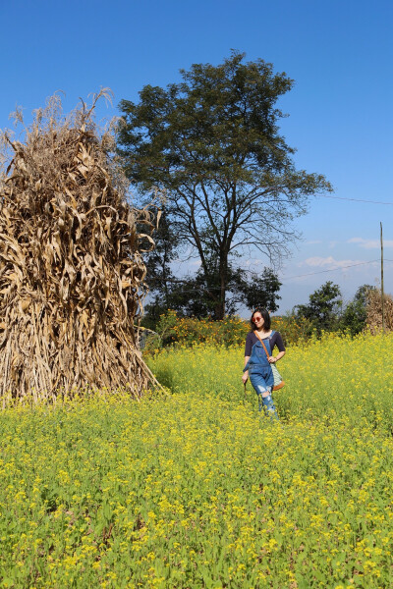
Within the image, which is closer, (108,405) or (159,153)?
(108,405)

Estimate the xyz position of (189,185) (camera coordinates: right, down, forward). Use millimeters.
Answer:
(-358, -5328, 27812)

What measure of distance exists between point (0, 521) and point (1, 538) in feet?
1.80

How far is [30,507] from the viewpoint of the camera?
475cm

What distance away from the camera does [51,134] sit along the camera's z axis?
9570 millimetres

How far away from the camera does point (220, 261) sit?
1144 inches

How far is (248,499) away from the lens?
5.14m

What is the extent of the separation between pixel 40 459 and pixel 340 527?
3.06 metres

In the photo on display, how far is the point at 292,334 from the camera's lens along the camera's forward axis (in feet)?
73.6

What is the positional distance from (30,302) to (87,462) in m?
4.13

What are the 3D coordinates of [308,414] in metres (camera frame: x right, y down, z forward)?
(1.85, 1.98, 9.41)

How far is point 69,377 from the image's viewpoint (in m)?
8.88

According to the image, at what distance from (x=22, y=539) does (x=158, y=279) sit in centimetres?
2457

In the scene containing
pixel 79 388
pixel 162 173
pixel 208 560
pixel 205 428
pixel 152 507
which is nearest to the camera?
pixel 208 560

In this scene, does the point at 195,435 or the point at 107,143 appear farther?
the point at 107,143

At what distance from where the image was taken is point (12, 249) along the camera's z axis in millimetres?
9484

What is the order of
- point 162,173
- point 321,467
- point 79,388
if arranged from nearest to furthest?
point 321,467
point 79,388
point 162,173

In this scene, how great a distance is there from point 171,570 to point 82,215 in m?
6.12

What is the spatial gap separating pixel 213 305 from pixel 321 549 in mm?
23685

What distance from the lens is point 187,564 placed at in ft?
13.4

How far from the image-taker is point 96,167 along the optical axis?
9.40 meters

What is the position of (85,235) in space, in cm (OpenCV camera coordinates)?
(-177, -95, 916)
